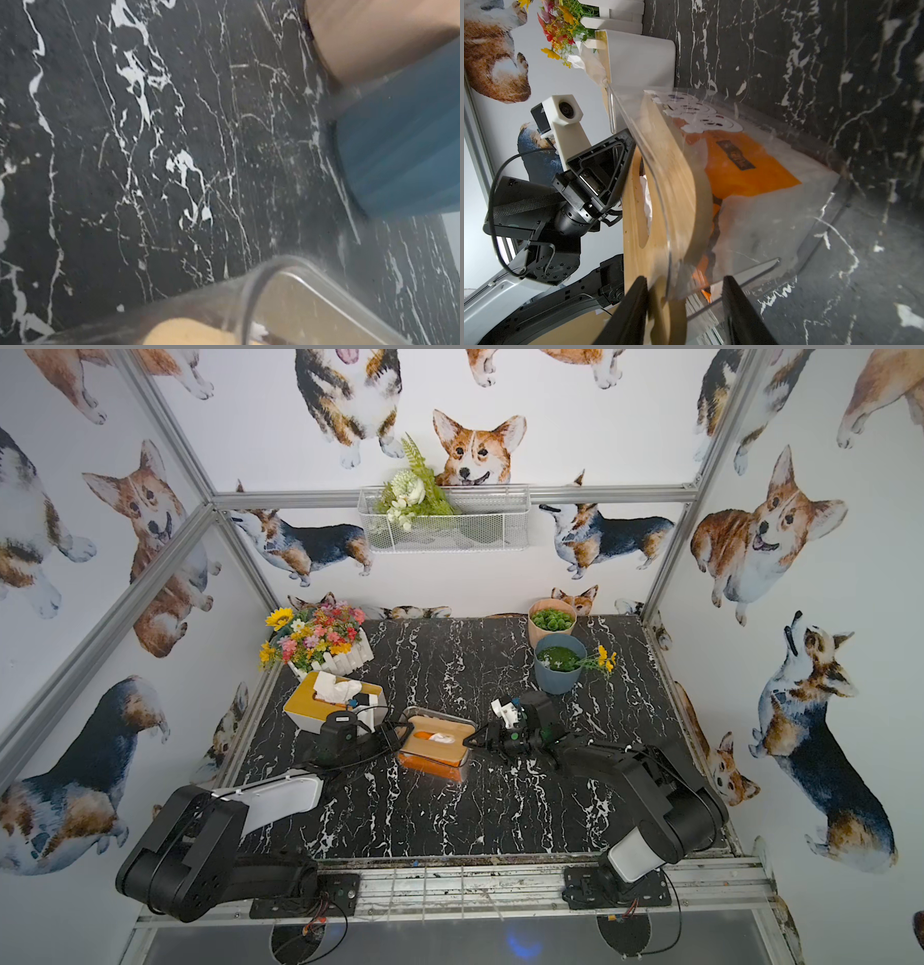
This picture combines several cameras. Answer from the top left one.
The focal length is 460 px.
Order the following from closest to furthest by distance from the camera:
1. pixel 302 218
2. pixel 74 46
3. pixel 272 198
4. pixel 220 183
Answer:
1. pixel 74 46
2. pixel 220 183
3. pixel 272 198
4. pixel 302 218

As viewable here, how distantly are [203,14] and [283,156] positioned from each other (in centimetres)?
11.2

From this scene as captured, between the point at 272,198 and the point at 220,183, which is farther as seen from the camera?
the point at 272,198

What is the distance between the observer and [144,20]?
0.27 m

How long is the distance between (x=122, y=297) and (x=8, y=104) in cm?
8.8

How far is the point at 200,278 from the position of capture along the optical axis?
23.7 cm

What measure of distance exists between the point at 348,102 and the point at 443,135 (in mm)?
147

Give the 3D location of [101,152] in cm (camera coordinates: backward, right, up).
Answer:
(-20.9, -6.0, 0.8)

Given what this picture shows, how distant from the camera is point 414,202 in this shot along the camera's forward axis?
1.400ft

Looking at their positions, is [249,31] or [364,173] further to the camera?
[364,173]

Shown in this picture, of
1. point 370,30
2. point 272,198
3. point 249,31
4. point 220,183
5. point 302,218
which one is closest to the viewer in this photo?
point 220,183

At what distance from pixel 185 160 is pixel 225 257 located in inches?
2.21

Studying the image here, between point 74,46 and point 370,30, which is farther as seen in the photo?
point 370,30

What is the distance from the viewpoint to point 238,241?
27.8 centimetres

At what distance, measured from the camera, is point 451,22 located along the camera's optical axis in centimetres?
43.7

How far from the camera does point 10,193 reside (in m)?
0.16

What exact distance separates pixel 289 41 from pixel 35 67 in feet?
0.96

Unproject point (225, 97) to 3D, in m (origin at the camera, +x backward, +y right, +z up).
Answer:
(-0.320, -0.006, 0.045)

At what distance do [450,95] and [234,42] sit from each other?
0.554 feet

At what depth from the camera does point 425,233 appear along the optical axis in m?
0.62

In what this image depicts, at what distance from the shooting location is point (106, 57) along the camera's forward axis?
23.6cm

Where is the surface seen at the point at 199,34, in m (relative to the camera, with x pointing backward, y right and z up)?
(-0.319, -0.023, 0.084)

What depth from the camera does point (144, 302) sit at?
7.87 inches
